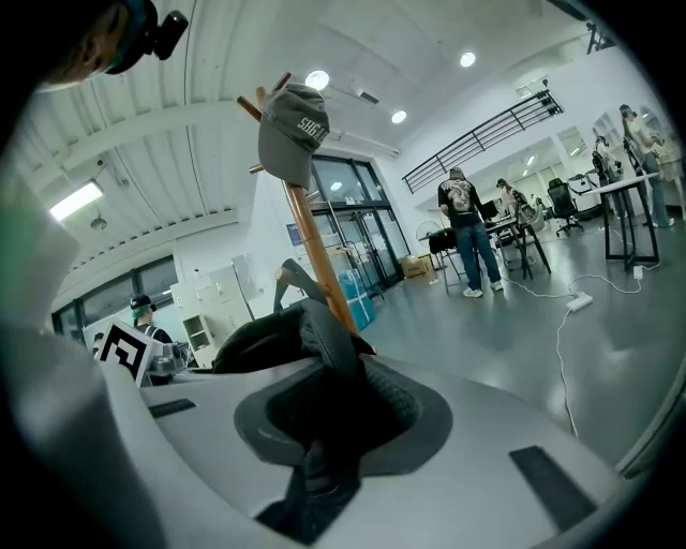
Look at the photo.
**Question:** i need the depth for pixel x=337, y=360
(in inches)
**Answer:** 3.7 inches

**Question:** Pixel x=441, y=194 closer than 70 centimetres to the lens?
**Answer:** no

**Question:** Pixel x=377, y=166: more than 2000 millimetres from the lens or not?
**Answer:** yes

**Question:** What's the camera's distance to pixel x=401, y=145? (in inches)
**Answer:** 198.6 inches

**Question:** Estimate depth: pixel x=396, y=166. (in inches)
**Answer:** 219.2 inches

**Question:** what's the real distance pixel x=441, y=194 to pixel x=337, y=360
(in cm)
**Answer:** 222.3 centimetres

